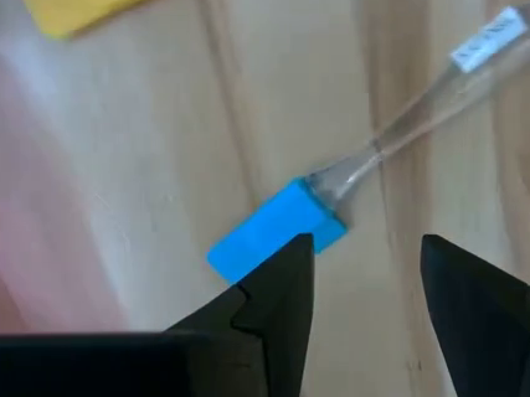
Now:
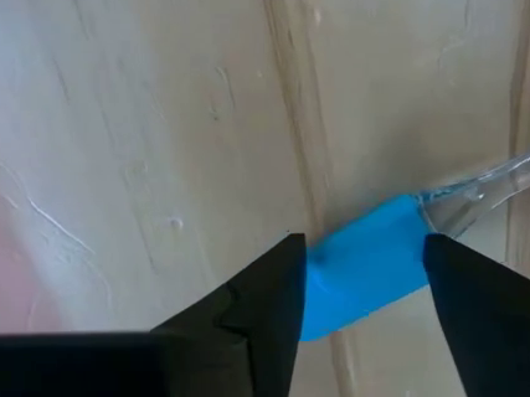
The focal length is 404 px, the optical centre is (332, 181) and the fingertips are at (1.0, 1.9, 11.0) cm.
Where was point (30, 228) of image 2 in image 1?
[92, 206]
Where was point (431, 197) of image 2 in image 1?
[317, 175]
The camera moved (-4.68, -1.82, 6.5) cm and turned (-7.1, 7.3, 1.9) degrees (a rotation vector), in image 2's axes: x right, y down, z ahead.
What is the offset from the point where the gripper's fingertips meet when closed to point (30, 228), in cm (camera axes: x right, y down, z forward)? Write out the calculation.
In image 1: (92, 206)
Lens distortion: small
Corrected for the turn = (92, 206) rotated by (7.1, -7.3, -1.9) degrees = (17, 165)
Parallax in y = 165 - 228 = -63 px
Pixels from centre = 165 - 181 = -16 px
Depth = (focal length * move down - pixels from centre * move ahead) / parallax = (404 * (-1.82) - (-16) * 6.5) / (-63) = (-735.28 - (-104)) / (-63) = -631.28 / (-63) = 10.0 cm
Right of the camera = (x - centre x) * depth / focal length = (30 - 332) * 10.0 / 404 = -7.5 cm
Down from the camera = (y - centre y) * depth / focal length = (228 - 181) * 10.0 / 404 = 1.2 cm
Offset = (right, down, depth) - fingertips = (-7.5, 1.2, 10.0) - (1.0, 1.9, 11.0) = (-8.5, -0.7, -1.0) cm
Would the fingertips close on that exact spot? no
